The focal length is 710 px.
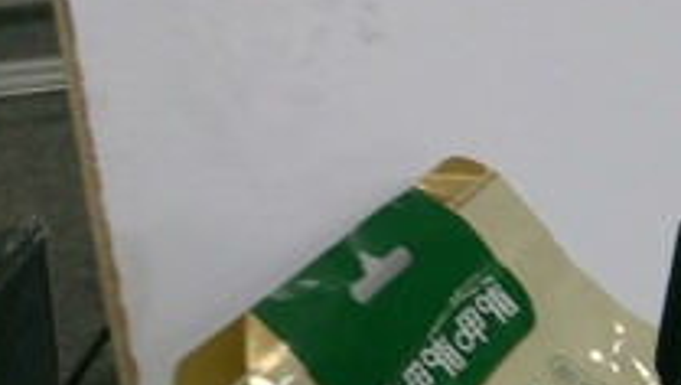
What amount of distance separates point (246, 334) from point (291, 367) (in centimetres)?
1.2

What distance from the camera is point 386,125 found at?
0.263 metres

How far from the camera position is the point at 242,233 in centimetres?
21.5

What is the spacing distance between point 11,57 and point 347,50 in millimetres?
1155

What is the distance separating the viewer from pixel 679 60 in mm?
326

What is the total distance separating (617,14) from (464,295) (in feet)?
0.717

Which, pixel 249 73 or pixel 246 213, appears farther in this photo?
pixel 249 73

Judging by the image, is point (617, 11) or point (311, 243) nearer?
point (311, 243)

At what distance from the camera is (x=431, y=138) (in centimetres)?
26.2

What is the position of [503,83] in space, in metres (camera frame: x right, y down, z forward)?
(0.065, -0.044, 0.294)

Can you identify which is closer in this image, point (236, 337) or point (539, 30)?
point (236, 337)

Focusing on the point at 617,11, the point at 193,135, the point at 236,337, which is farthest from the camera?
the point at 617,11

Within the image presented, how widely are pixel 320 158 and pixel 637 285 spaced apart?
10.8cm

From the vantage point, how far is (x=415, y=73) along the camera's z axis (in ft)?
0.952

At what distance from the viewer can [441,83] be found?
0.288 metres

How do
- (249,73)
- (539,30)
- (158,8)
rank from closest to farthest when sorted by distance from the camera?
(249,73) < (158,8) < (539,30)

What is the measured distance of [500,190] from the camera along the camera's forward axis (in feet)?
0.710

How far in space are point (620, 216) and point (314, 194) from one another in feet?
0.339

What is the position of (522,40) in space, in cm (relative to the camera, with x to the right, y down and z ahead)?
(7.9, -6.6, 31.9)

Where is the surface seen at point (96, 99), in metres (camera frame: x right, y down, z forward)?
(-0.088, -0.033, 0.250)

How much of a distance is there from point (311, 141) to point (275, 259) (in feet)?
0.184

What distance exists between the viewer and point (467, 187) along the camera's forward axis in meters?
0.210

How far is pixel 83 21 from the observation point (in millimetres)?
284
